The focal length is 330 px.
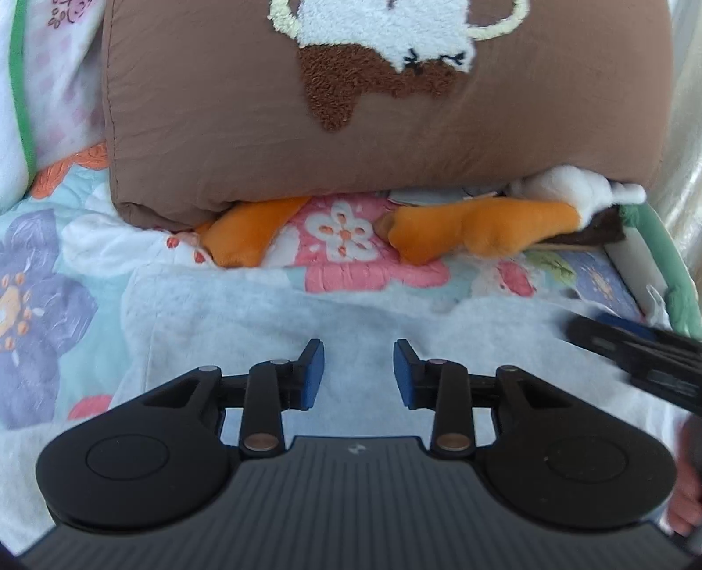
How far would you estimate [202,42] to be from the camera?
0.120 m

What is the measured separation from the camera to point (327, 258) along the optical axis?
0.210m

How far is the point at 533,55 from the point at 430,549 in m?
0.240

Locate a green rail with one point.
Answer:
(671, 267)

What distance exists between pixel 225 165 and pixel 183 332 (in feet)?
0.306

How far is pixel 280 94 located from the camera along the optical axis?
145mm

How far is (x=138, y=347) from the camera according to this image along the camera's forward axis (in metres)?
0.140

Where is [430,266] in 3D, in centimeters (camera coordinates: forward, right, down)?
(23.2, 5.4, -0.5)

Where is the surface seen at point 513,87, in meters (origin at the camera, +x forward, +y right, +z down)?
(0.167, 0.101, -0.119)

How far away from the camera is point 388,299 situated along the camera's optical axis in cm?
20.6

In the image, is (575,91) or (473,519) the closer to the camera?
(473,519)

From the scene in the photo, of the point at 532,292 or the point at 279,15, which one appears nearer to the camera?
the point at 279,15

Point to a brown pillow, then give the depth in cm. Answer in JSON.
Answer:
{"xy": [246, 114], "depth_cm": 14.8}

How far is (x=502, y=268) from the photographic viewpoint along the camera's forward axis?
0.869 ft

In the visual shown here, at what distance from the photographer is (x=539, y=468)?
0.048 metres

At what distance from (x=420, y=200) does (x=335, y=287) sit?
0.368 feet

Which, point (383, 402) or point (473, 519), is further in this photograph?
point (383, 402)

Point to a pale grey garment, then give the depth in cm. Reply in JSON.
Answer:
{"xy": [272, 316], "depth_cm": 17.7}

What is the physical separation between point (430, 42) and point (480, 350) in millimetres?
186

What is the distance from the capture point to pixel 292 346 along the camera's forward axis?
0.171 meters

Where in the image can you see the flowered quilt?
[39, 280]
